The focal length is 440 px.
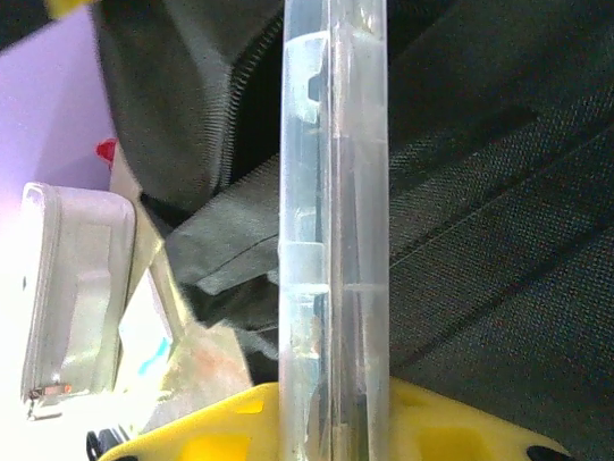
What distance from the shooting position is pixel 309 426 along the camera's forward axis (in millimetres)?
64

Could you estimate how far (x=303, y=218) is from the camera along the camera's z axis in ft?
0.232

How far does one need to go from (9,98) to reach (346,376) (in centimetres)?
71.0

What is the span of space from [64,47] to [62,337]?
0.418 metres

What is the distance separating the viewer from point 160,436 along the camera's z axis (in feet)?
0.229

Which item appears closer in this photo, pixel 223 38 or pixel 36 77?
pixel 223 38

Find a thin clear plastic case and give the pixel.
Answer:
[333,184]

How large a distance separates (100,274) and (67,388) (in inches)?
5.26

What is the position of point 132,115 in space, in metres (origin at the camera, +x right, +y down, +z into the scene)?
(-0.066, -0.044, 0.168)

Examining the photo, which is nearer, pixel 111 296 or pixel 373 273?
pixel 373 273

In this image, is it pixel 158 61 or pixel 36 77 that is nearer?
pixel 158 61

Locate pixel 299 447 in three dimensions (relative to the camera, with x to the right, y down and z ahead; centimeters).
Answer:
(-0.1, 3.1, 6.3)

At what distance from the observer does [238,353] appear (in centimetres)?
33.1

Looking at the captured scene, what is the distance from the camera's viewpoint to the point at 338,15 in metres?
0.073

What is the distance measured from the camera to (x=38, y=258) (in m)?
0.461

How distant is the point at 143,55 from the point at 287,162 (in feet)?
0.355

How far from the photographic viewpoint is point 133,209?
530mm

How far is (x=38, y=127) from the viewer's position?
63.2cm
